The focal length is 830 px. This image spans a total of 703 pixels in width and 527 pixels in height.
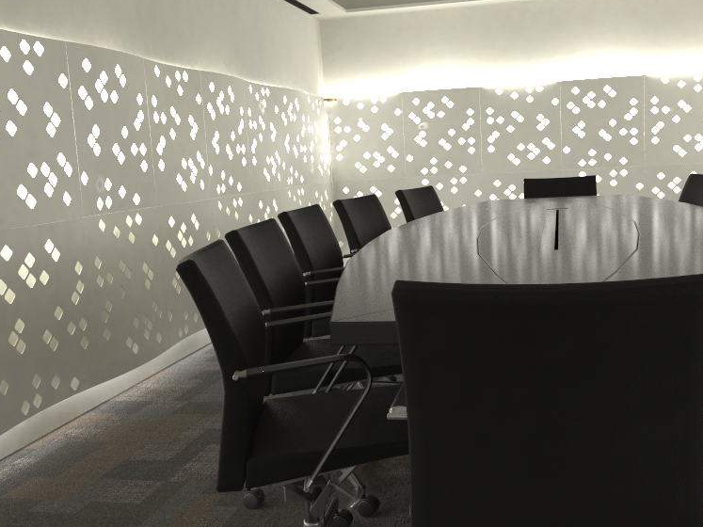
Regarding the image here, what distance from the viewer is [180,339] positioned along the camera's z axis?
13.2 ft

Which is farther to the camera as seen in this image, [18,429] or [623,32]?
[623,32]

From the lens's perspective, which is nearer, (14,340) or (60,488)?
(60,488)

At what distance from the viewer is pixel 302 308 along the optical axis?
7.02 ft

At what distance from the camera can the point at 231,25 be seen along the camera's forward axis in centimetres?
487

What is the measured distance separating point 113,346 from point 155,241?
0.68 meters

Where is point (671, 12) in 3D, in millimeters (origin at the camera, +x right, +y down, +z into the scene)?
(2328, -1825, 6010)

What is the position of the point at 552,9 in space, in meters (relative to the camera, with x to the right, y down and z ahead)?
(1.51, -1.90, 6.21)

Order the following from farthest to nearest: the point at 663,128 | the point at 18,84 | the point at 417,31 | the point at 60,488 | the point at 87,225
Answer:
the point at 417,31
the point at 663,128
the point at 87,225
the point at 18,84
the point at 60,488

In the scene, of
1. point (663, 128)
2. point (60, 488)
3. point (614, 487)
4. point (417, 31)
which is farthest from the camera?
point (417, 31)

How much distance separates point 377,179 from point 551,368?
18.1 ft

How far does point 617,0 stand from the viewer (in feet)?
20.0

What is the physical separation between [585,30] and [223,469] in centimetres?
543

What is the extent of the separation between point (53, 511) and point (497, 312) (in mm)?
1742

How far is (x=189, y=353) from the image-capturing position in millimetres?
4208

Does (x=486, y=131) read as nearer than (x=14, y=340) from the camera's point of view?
No

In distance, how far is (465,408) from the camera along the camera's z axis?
1.16 m

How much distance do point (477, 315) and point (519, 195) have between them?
5.52m

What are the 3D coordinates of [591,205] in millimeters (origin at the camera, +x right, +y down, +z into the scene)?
(1084, -262, 3735)

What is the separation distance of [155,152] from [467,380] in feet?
9.59

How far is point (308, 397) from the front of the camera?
195 cm

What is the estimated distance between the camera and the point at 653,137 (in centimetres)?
615

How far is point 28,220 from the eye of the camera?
286cm
